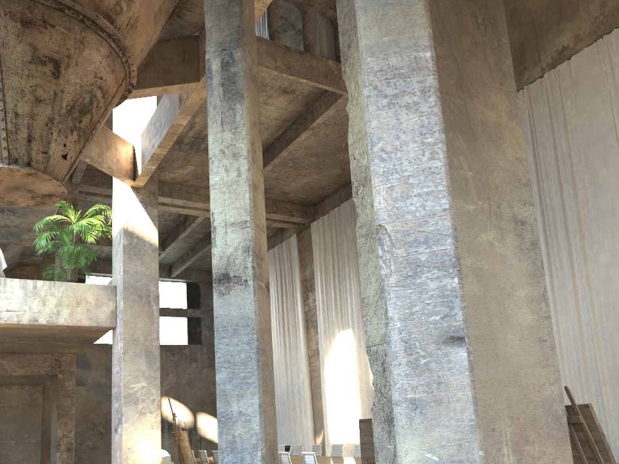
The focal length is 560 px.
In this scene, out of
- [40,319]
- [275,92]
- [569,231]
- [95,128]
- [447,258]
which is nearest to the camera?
[447,258]

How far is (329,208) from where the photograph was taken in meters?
20.2

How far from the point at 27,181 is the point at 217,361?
239 centimetres

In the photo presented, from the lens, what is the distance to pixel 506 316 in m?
3.47

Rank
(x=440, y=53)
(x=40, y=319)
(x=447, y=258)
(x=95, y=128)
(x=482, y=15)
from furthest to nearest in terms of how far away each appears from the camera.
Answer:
(x=40, y=319)
(x=95, y=128)
(x=482, y=15)
(x=440, y=53)
(x=447, y=258)

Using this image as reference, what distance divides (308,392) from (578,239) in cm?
1132

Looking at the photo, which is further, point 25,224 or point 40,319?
point 25,224

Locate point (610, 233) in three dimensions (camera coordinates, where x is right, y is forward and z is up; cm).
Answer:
(581, 1097, -5)

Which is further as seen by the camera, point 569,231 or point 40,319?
point 569,231

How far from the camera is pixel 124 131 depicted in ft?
33.1

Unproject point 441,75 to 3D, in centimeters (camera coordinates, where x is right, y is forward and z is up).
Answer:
(86, 384, 101)

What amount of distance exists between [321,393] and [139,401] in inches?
447

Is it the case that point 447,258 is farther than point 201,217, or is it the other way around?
point 201,217

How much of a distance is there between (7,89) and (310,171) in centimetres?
1396

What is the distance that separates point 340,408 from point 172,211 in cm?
864

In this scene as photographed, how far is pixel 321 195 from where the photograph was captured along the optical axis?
66.2 feet

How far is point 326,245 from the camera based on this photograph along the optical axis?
65.0 feet

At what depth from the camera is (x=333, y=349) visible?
18552mm

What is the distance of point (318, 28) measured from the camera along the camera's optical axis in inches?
548

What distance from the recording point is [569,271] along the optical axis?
11545mm

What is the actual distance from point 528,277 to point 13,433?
23362 millimetres

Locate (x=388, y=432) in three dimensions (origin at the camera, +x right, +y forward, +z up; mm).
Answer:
(484, 3293, -1213)

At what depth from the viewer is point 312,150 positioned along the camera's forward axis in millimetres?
16995
